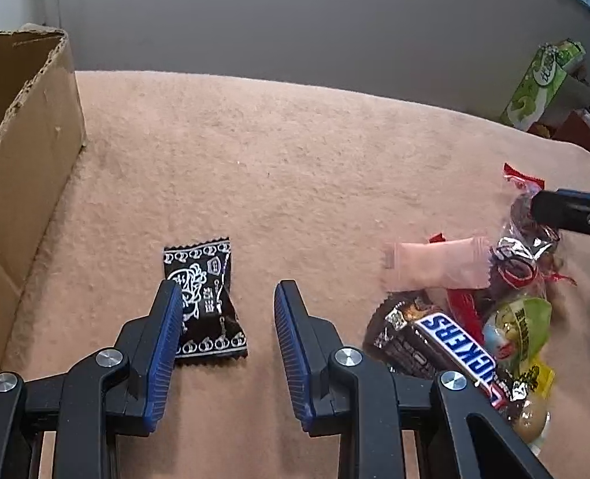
Which is nearest the camera out of the spot at pixel (127, 416) and the spot at pixel (266, 292)?
A: the spot at pixel (266, 292)
B: the spot at pixel (127, 416)
=> B
Depth reading at the spot at pixel (178, 45)?
A: 28 cm
B: 40 cm
C: 80 cm
D: 57 cm
=> D
Estimate the camera's range to the spot at pixel (449, 84).
A: 72 cm
B: 156 cm
=> A
Find the distance between the spot at pixel (197, 60) and the camera.
A: 28 cm
B: 60 cm
=> B
Which one is more distant from the lens: the spot at pixel (317, 26) or the spot at pixel (404, 361)?
A: the spot at pixel (404, 361)
B: the spot at pixel (317, 26)
=> B
The spot at pixel (197, 60) is how far from the spot at pixel (317, 26)?
A: 24 cm
B: 7 cm
C: 13 cm
D: 44 cm
=> A
